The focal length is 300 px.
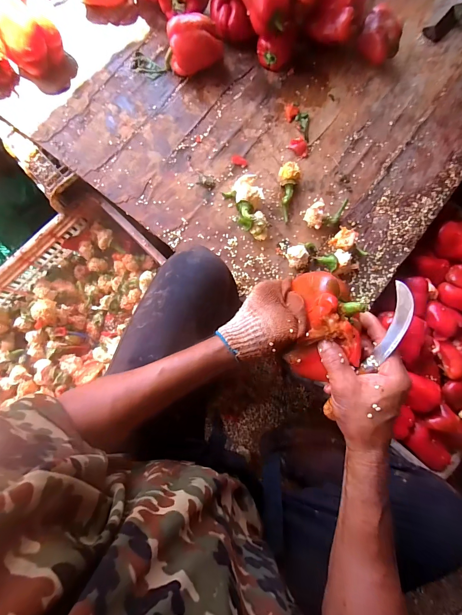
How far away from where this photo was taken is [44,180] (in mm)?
625

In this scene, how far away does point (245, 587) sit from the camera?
280mm

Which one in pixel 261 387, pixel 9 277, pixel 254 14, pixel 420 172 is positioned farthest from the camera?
pixel 261 387

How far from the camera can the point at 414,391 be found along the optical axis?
0.569 metres

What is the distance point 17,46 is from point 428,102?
0.812 meters

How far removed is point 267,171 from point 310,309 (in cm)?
37.6

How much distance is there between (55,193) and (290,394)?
77.2cm

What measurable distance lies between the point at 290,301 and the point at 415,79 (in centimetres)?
63.7

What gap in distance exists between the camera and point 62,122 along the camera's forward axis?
60.9 cm

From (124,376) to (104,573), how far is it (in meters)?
0.194

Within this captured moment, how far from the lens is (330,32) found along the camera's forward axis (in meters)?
0.582

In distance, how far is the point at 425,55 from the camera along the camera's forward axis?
63.9cm

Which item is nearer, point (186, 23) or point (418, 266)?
point (186, 23)

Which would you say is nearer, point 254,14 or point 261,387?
point 254,14

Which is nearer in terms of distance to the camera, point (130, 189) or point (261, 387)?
point (130, 189)

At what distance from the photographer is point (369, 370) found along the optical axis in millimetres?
324

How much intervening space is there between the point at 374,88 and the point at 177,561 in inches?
33.06

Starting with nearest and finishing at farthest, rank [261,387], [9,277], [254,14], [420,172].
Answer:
[254,14] → [420,172] → [9,277] → [261,387]

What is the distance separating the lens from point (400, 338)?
0.303 metres

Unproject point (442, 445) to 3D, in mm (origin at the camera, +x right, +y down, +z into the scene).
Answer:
(417, 272, 586)

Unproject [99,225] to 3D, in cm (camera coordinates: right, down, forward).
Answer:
(-31.5, -19.6, 72.1)

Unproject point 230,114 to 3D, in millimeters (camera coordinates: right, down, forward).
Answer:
(0, -395, 614)

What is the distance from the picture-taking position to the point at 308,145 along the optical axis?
1.990ft
